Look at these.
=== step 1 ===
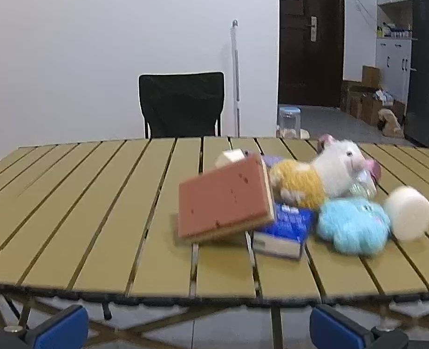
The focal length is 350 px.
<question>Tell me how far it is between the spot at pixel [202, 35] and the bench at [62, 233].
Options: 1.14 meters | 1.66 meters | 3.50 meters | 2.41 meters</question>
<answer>1.66 meters</answer>
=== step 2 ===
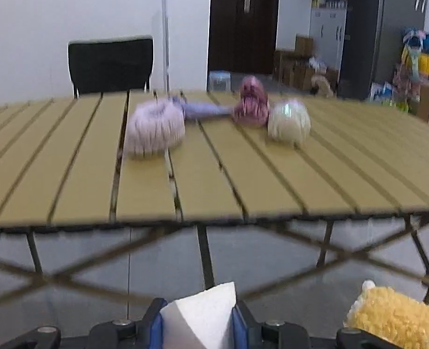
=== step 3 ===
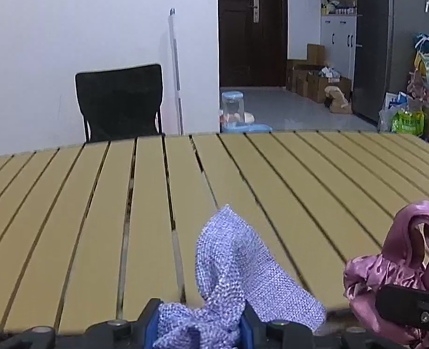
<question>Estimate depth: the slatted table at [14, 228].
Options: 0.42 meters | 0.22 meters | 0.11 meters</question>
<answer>0.42 meters</answer>
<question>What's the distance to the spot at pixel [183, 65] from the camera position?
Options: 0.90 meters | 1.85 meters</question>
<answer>1.85 meters</answer>
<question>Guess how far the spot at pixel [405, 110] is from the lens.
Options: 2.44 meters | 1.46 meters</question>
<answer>2.44 meters</answer>
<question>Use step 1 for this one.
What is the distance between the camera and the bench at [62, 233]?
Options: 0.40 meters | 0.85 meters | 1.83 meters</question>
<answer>0.40 meters</answer>
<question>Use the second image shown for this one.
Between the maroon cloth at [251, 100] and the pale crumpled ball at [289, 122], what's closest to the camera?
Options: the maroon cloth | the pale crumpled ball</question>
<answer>the pale crumpled ball</answer>
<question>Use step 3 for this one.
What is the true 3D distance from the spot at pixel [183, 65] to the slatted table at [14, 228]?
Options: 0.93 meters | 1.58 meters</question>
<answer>1.58 meters</answer>
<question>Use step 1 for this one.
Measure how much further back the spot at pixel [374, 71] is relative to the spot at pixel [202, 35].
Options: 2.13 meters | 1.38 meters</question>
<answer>2.13 meters</answer>
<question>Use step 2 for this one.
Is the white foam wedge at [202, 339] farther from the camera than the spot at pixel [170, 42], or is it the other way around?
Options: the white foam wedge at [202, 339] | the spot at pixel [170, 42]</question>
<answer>the spot at pixel [170, 42]</answer>
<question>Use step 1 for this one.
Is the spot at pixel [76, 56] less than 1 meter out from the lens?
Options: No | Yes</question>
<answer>No</answer>
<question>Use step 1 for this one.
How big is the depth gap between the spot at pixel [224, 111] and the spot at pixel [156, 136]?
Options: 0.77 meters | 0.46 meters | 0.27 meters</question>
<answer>0.46 meters</answer>
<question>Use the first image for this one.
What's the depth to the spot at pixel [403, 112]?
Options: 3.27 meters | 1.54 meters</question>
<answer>3.27 meters</answer>
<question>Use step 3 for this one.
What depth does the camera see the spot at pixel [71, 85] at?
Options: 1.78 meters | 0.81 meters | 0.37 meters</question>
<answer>1.78 meters</answer>
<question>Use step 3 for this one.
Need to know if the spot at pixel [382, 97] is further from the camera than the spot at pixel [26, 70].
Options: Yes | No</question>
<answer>Yes</answer>
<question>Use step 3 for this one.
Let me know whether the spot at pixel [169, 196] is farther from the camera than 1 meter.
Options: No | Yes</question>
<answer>No</answer>
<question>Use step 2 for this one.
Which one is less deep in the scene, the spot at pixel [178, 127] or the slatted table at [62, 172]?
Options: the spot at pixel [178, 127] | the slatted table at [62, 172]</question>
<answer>the slatted table at [62, 172]</answer>
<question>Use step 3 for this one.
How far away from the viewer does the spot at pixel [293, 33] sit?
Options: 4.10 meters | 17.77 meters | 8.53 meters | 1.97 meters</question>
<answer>4.10 meters</answer>
